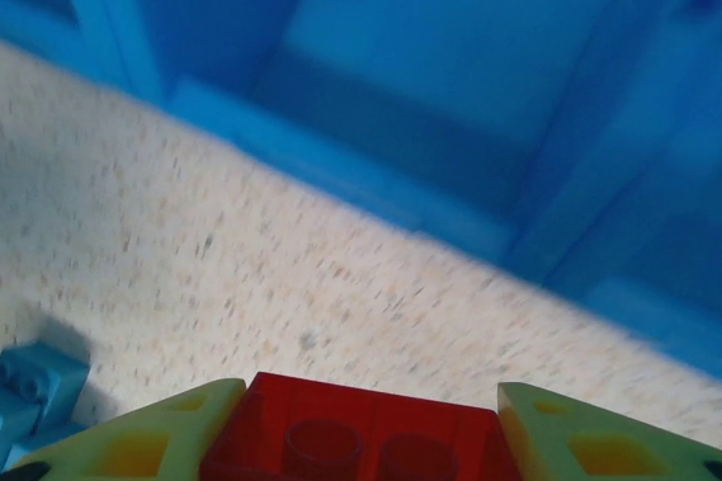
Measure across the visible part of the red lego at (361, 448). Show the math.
True size ≈ 4.7 cm
Endpoints: (211, 448), (508, 448)
Apparent size = 508 − 211 = 297 px
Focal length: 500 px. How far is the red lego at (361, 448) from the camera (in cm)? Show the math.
Depth = focal length × true size / apparent size = 500 × 4.7 / 297 = 7.9 cm
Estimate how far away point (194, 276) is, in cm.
22.6
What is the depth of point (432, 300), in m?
0.212
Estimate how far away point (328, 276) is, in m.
0.218
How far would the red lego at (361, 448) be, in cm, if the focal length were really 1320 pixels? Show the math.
Depth = focal length × true size / apparent size = 1320 × 4.7 / 297 = 20.9 cm
